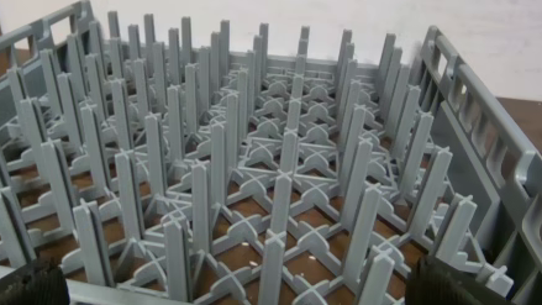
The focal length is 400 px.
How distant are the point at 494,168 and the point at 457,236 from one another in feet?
0.312

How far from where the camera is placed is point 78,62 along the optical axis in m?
0.511

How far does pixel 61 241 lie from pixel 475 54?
1.825 ft

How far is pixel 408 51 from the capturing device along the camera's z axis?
57.6cm

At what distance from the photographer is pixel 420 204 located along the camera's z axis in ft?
1.029

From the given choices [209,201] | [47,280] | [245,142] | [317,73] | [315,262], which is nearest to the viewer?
[47,280]

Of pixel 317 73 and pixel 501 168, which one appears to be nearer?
pixel 501 168

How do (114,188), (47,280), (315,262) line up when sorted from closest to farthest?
(47,280)
(315,262)
(114,188)

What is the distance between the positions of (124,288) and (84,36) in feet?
1.387

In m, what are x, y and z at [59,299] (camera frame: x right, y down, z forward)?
(-0.049, 0.034, 0.090)

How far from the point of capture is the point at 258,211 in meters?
0.345

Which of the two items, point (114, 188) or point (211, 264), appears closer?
point (211, 264)

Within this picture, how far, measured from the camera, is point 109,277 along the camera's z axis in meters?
0.243

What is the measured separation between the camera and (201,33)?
1.944ft

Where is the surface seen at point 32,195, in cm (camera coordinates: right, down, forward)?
(-21.0, 3.8, 33.5)

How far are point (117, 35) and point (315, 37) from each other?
28.9cm

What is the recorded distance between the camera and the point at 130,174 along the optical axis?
25.9cm

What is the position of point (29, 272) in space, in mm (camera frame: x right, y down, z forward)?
(-49, 24, 77)

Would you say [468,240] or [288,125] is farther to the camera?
[288,125]

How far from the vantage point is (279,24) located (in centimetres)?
57.4

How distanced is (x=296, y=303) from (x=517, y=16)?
0.491 metres

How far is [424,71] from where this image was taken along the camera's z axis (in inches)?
20.50

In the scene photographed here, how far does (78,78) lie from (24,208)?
24.0 cm
